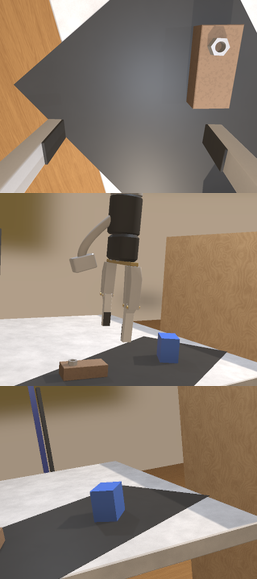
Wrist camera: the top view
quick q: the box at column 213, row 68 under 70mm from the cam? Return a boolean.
False
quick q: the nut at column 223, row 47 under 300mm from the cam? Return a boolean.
True
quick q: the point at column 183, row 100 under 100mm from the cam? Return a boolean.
False
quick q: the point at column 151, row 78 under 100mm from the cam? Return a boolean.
False
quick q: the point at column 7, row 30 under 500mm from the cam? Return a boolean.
False
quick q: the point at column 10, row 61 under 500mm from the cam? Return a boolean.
False
